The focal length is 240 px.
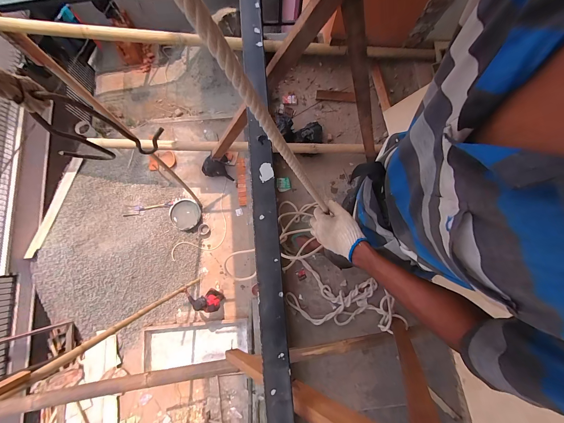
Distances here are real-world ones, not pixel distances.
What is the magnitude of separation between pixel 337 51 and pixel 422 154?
5.157ft

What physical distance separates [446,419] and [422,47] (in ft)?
7.125

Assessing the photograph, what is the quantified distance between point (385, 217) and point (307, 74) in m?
1.518

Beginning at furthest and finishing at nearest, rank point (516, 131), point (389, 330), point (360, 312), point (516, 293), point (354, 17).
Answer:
point (360, 312) → point (389, 330) → point (354, 17) → point (516, 293) → point (516, 131)

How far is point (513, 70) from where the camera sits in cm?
17.9

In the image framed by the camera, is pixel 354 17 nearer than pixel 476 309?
No

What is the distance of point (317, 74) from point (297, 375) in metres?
1.841

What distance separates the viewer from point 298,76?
1641 mm

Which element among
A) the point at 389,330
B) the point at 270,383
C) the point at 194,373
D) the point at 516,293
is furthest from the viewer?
the point at 389,330

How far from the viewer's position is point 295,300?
4.542 ft

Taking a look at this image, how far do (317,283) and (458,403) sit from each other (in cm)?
92.6

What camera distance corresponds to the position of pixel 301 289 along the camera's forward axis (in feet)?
4.588

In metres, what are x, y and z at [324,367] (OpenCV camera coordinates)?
(0.226, 0.836, 1.299)

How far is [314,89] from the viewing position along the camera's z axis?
1.660m

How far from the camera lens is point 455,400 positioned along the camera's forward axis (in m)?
1.262

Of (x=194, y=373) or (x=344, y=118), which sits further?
(x=344, y=118)

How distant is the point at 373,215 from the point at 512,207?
0.328 m

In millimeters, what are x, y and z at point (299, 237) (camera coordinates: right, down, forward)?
(104, 148, 1409)

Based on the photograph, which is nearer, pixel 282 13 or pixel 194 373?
pixel 194 373

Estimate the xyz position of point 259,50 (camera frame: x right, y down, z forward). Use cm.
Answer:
(-6.3, -44.5, 67.1)

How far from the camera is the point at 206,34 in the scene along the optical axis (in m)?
0.150

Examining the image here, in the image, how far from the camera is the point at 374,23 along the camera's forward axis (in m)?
1.445

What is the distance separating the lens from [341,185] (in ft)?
4.998
